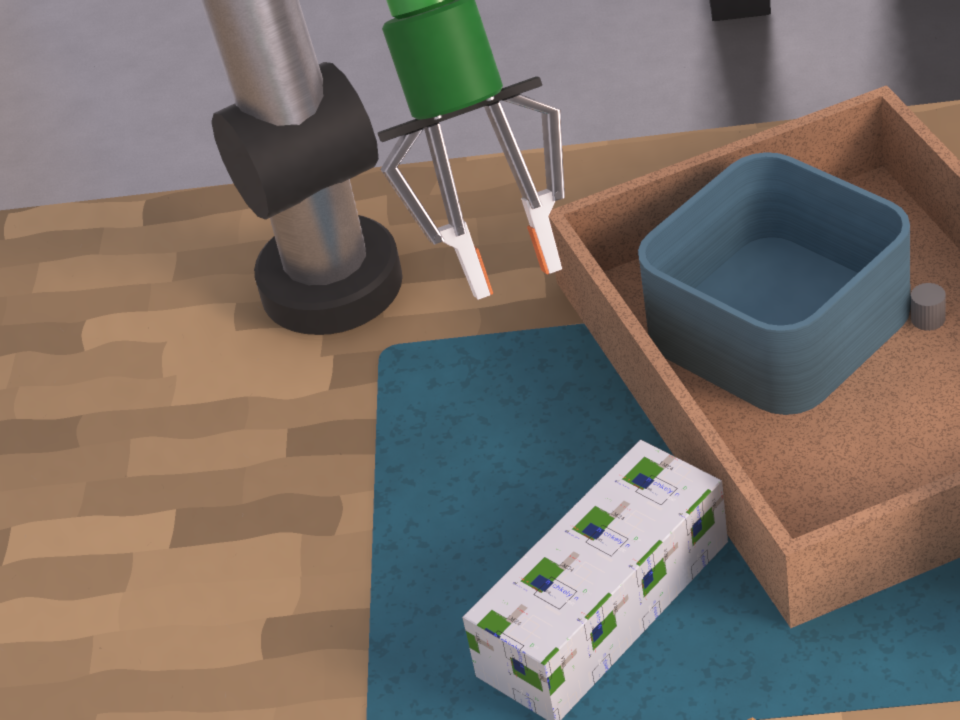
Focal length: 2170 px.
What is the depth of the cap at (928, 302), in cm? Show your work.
Actual size: about 3.5 cm
Edges: (928, 283), (928, 330)
Apparent size = 330 - 283 = 47 px
Distance from the camera = focal length * actual size / apparent size = 2170 * 3.5 / 47 = 161.6 cm
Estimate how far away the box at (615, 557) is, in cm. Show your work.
Actual size: about 20.4 cm
Edges: (494, 687), (698, 469)
Apparent size = sqrt((698 - 494)^2 + (687 - 469)^2) = 299 px
Distance from the camera = focal length * actual size / apparent size = 2170 * 20.4 / 299 = 148.1 cm
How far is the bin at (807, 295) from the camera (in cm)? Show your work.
Actual size: about 19.0 cm
Edges: (665, 219), (888, 339)
Apparent size = sqrt((888 - 665)^2 + (339 - 219)^2) = 253 px
Distance from the camera = focal length * actual size / apparent size = 2170 * 19.0 / 253 = 163.0 cm
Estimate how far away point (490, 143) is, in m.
2.96
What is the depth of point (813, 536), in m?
1.42
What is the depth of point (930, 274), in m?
1.69
